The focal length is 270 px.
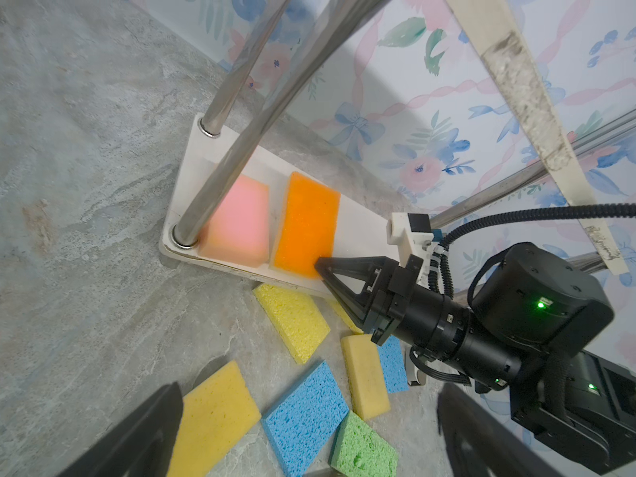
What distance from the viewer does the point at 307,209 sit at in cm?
31.3

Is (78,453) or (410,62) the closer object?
(78,453)

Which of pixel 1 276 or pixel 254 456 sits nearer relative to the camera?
pixel 1 276

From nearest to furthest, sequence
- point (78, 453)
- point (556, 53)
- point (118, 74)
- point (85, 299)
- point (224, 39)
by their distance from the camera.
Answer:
point (78, 453), point (85, 299), point (118, 74), point (224, 39), point (556, 53)

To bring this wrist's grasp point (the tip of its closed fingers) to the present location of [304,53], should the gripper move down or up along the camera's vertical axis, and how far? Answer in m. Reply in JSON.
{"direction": "up", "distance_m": 0.134}

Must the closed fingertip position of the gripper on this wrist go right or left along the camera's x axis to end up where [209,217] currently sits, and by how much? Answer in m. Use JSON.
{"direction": "left", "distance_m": 0.093}

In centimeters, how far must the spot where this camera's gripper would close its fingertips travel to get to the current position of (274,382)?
28.6

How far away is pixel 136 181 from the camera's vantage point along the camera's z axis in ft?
1.077

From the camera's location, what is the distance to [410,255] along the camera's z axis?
26.1 cm

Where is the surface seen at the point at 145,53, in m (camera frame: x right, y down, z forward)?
(-0.271, -0.272, 0.415)

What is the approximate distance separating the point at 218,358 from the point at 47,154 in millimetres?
279

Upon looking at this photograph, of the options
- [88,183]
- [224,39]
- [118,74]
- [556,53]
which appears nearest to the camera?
[88,183]

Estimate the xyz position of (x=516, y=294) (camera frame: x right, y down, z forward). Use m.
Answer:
(0.147, 0.039, 0.202)

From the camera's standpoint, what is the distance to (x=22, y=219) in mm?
245

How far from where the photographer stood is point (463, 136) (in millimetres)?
717

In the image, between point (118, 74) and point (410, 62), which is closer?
point (118, 74)

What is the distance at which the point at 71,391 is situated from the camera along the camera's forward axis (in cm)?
22.3

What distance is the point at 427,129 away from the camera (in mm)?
697

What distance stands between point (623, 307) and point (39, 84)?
1.071 metres

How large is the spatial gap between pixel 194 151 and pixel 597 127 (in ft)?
3.110

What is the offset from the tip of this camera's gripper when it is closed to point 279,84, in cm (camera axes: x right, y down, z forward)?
(-1.8, -12.8, 4.8)

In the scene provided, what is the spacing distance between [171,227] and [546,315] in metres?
0.328

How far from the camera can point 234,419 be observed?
27.9cm

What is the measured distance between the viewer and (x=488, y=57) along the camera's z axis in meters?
0.123

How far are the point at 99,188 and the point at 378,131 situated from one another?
602mm

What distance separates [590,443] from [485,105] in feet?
2.169

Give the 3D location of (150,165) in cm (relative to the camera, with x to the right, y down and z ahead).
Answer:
(-22.3, -9.1, 34.9)
